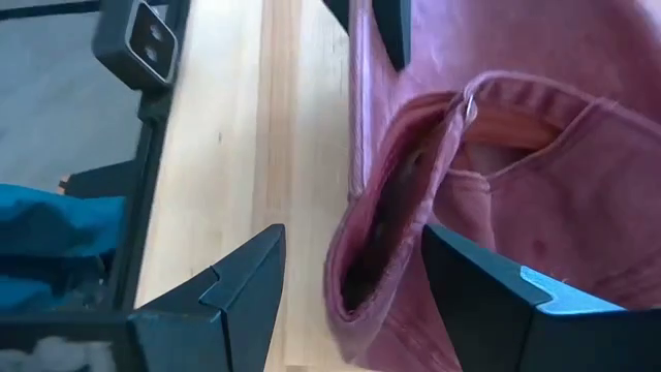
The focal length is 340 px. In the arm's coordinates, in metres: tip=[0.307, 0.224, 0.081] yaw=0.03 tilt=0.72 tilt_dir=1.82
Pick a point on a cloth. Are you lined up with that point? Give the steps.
Cloth: pixel (527, 184)
Going straight down, the gripper lands at: (377, 272)
Gap right in the image ≈ 0.081 m
Gap up in the image ≈ 0.043 m
Image right, in the arm's axes = (cos(yaw), sin(yaw)) = (cos(0.03), sin(0.03)) = (1.000, 0.030)
Image up, in the arm's axes = (-sin(yaw), cos(yaw)) = (-0.030, 1.000)
Move = gap right * image right + gap up * image up = 0.081 * (1.000, 0.030) + 0.043 * (-0.030, 1.000) = (0.080, 0.045) m
New position = tip + move = (0.307, 0.224) + (0.080, 0.045) = (0.387, 0.269) m
Distance to move = sqrt(0.080^2 + 0.045^2) = 0.092 m
Lined up (within 0.02 m)? 0.092 >= 0.02, so no
